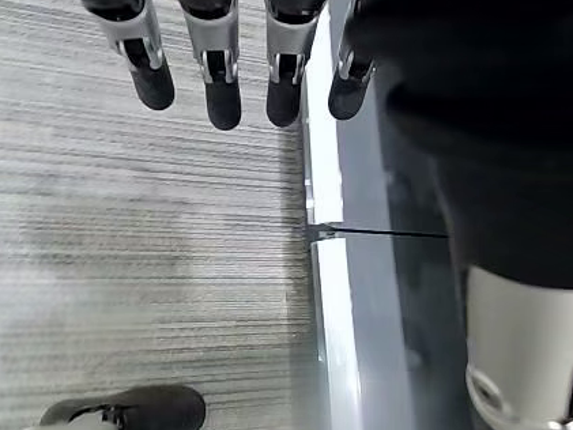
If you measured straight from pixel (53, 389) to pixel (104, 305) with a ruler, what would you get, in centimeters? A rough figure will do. about 10 cm
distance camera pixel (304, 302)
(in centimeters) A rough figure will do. about 58 cm
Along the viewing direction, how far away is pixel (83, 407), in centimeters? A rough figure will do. about 47 cm
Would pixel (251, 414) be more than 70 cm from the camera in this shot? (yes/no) no
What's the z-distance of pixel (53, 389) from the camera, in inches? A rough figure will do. about 18 in
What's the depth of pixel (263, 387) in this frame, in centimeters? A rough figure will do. about 54 cm
